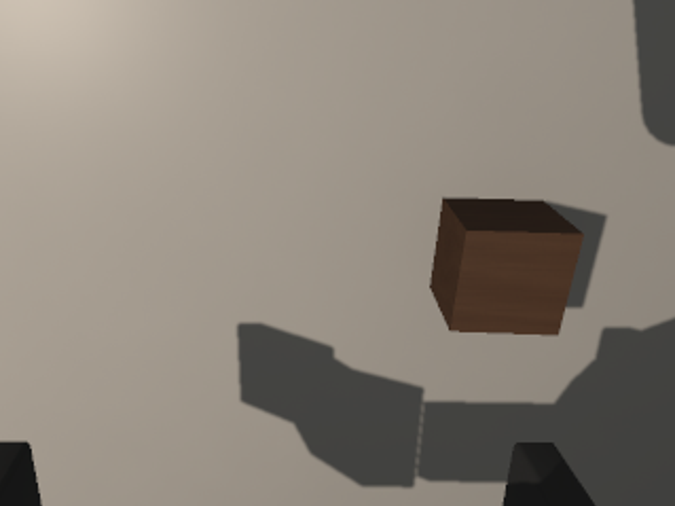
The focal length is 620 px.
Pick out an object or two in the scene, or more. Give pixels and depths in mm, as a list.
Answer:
- cube (504, 265): 159 mm

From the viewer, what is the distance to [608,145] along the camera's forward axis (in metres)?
0.18

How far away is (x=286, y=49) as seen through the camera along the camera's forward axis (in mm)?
164

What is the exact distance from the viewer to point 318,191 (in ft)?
0.58

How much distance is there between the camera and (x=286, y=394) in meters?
0.20

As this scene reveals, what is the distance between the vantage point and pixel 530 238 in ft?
0.52

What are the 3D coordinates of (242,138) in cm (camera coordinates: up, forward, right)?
(3.1, 17.1, -2.6)

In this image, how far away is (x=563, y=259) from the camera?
0.524ft

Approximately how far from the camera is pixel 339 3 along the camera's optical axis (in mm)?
161

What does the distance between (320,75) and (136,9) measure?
0.05 meters

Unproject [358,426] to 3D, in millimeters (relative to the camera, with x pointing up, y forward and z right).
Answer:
(-58, 209, 7)

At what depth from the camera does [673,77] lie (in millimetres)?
173
